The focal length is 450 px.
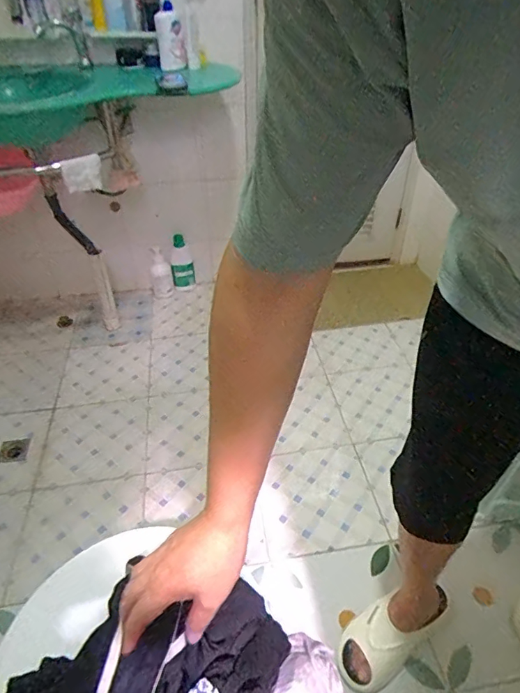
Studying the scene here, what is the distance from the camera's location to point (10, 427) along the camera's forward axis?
137.6cm

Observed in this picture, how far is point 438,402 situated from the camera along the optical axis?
649 mm

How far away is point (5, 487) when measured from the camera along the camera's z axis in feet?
4.01

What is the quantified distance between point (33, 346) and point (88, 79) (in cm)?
93.0

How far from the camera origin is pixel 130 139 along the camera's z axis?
4.713 feet

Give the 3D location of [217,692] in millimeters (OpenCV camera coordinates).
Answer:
(-40, 331, 430)

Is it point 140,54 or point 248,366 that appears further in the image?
point 140,54

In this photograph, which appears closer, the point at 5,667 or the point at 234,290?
the point at 234,290

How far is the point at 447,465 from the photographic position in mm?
668

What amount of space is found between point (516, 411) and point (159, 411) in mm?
1028

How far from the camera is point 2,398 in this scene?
1.45 m

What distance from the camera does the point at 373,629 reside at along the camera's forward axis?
34.48 inches

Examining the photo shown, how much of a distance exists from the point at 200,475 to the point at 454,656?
26.96 inches

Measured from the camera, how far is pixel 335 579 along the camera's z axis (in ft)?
3.29

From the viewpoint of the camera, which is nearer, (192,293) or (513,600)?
(513,600)

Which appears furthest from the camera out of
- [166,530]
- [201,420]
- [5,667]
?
[201,420]

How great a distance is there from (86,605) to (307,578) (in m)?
0.56

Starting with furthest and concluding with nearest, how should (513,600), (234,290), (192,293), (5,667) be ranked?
(192,293) > (513,600) > (5,667) > (234,290)

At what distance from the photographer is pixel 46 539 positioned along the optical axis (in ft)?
3.60

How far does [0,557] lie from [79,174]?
3.180 ft

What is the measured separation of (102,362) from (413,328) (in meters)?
1.13

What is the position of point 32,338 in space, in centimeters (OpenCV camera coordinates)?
(-86.0, -3.0, 170.1)

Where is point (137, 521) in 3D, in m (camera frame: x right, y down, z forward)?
(-0.309, 0.443, 1.137)
